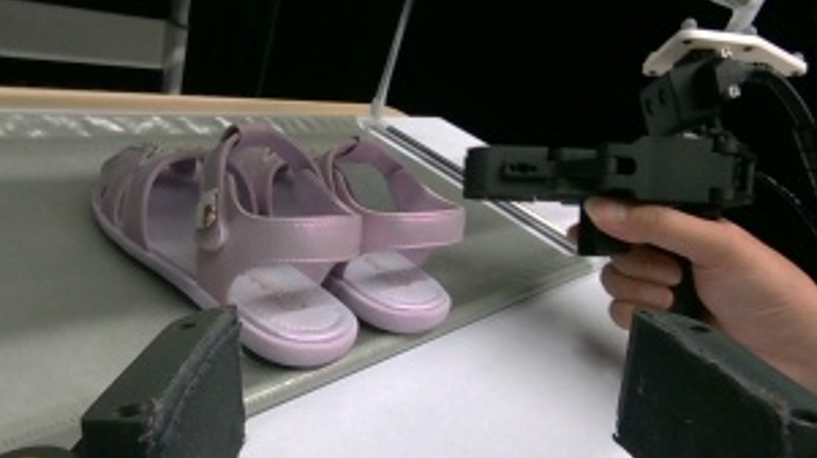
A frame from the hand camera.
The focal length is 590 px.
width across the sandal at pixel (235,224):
83 mm
